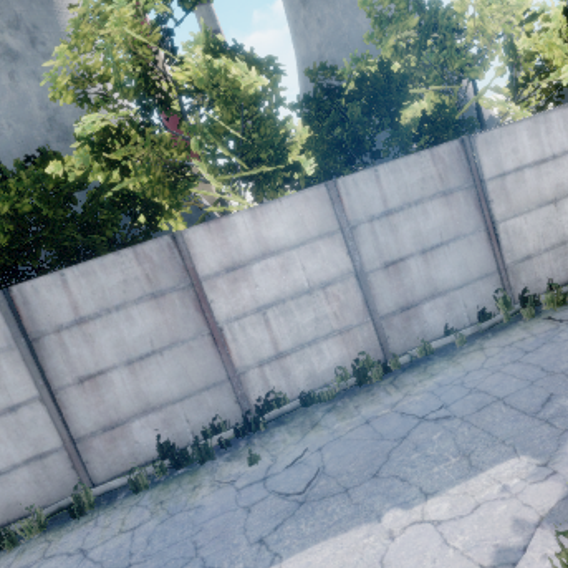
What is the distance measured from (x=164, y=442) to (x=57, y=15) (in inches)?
3071

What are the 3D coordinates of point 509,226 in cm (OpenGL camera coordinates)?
(467, 120, -1031)

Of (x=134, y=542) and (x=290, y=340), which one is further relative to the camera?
(x=290, y=340)

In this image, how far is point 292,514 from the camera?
6.91 m

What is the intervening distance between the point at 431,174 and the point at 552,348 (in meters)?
4.01

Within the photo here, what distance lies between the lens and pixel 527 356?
8386 mm

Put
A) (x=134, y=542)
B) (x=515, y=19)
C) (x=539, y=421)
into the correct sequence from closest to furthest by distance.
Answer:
1. (x=539, y=421)
2. (x=134, y=542)
3. (x=515, y=19)

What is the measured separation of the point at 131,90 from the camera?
1181cm

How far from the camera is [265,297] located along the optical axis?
1006 centimetres

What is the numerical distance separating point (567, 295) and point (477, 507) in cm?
635

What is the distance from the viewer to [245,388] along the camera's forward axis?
10189 mm

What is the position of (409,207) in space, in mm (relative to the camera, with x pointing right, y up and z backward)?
(2510, 1504, -10113)

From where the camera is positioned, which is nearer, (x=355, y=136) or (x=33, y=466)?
(x=33, y=466)

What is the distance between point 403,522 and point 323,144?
9.76 m

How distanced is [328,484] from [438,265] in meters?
5.04

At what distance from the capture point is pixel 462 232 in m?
10.3

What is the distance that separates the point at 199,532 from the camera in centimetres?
738

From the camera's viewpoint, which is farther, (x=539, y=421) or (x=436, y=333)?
(x=436, y=333)

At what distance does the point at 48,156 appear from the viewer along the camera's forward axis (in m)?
12.8

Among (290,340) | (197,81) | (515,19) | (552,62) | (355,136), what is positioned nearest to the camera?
(197,81)

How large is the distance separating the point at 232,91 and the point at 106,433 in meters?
6.83

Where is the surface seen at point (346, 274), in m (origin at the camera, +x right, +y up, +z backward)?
(1.27, 0.20, -10.19)

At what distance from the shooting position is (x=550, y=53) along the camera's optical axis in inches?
568
